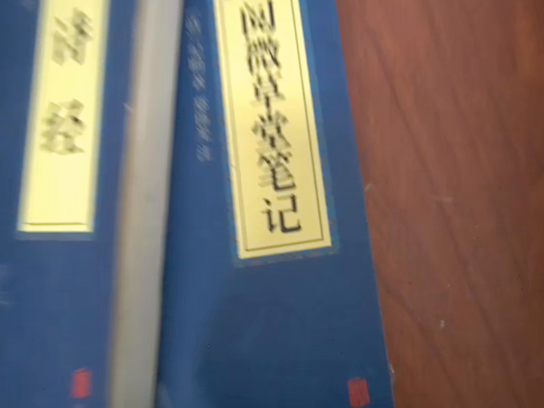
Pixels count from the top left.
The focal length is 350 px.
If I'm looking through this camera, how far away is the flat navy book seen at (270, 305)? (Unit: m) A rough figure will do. 0.11 m or so.
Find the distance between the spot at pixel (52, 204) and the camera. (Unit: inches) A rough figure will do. It's roughly 5 in from the lens.
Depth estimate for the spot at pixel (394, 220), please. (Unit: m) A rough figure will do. It's roughly 0.11 m from the lens.
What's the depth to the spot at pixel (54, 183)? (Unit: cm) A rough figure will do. Approximately 12 cm.
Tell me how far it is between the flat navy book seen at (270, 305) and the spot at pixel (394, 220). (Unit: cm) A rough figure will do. The distance is about 5 cm.
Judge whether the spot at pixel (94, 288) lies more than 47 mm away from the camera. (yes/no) Yes.
